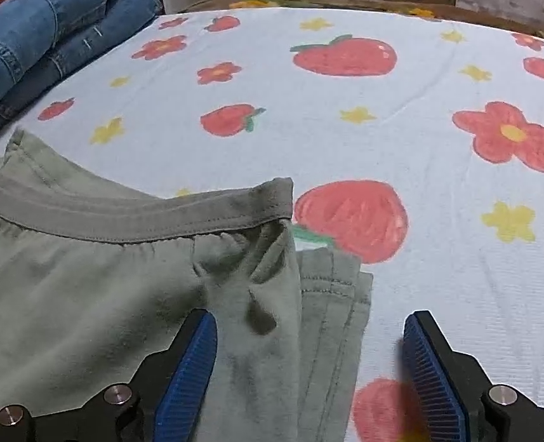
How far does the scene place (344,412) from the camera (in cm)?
10.4

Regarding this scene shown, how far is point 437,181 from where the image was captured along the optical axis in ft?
0.558

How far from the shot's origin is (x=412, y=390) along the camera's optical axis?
10.9cm

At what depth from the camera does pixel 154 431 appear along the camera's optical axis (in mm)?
71

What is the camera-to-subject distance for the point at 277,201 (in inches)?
5.37

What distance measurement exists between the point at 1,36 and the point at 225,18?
0.213 meters

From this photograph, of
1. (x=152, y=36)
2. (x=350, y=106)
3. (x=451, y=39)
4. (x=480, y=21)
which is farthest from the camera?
(x=480, y=21)

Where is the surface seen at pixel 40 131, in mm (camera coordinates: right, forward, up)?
(-170, 257, 64)

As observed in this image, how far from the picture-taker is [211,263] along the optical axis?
0.136 metres

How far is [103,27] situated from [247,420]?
0.374m

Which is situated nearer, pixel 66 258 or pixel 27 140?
pixel 66 258

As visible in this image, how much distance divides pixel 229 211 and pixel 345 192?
5.6 centimetres

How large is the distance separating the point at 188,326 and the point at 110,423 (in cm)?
4.1

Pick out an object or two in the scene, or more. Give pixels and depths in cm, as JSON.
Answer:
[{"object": "flowered bed sheet", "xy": [504, 117], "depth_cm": 20.1}]

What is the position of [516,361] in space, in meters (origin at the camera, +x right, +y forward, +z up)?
(0.077, 0.108, -0.046)

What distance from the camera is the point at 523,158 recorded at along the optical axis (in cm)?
17.4

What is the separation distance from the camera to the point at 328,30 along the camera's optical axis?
0.308m

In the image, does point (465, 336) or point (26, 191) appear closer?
point (465, 336)
